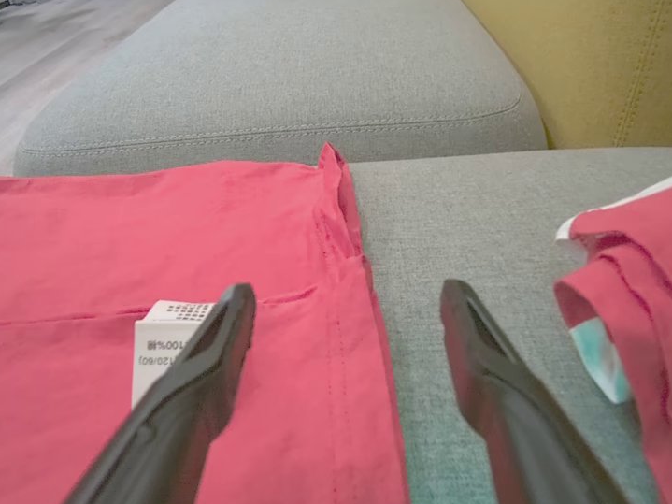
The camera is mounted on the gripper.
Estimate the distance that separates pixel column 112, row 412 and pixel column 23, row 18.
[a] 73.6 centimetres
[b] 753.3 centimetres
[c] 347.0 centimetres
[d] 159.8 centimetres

c

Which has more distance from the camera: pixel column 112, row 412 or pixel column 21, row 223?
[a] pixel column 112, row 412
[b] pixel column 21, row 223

b

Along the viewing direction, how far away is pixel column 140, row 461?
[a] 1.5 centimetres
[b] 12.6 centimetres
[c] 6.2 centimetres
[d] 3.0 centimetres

c

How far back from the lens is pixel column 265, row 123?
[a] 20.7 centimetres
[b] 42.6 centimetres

b

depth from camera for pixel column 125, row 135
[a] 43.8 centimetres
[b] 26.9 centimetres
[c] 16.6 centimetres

a

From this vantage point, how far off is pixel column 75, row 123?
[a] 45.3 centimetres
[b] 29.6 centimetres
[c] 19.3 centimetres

a

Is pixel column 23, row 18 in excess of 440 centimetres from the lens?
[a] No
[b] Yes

a

